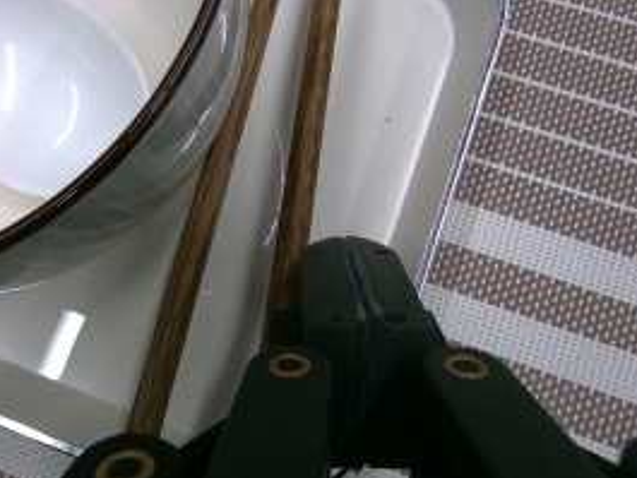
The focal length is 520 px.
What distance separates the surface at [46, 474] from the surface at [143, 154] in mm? approximately 97mm
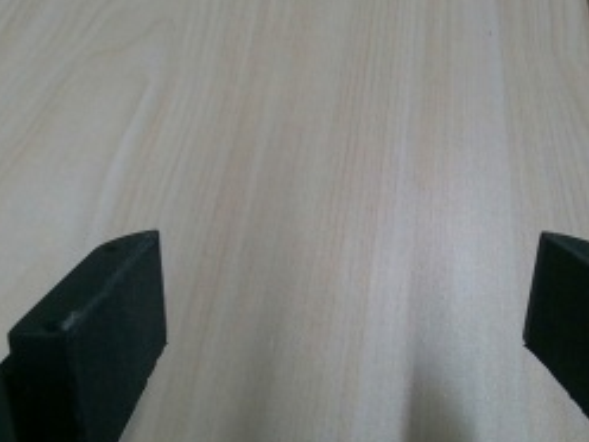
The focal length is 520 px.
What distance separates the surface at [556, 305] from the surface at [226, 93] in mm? approximately 125mm
